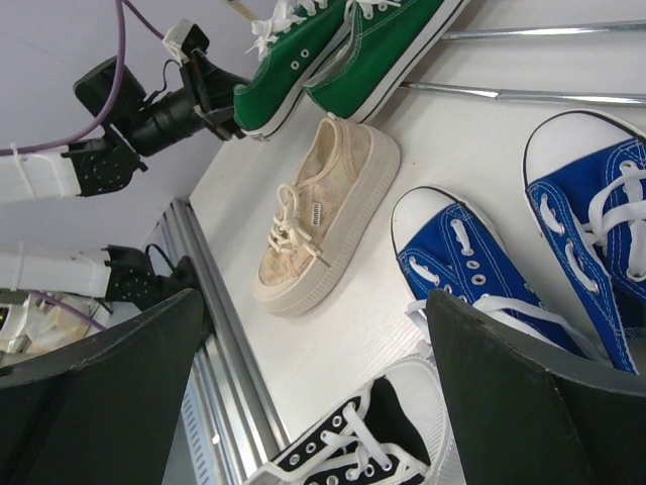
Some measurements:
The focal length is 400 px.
Scanning the photo from the right edge inward, does the blue sneaker at <583, 167> show up earlier than the beige sneaker at <346, 174>?

yes

Is the left half of the image free of the blue sneaker at <583, 167>?

yes

If the photo is rotated 90 degrees clockwise, which ends up farther left: the green sneaker at <394, 30> or the blue sneaker at <583, 167>?

the blue sneaker

First claim: the blue sneaker at <583, 167> is nearer the camera than the beige sneaker at <346, 174>. Second claim: the beige sneaker at <346, 174> is nearer the camera than the blue sneaker at <583, 167>. Which is false, the first claim or the second claim?

the second claim

After a quarter turn clockwise of the image, which of the blue sneaker at <583, 167> or the green sneaker at <394, 30> lies closer to the left edge?

the blue sneaker

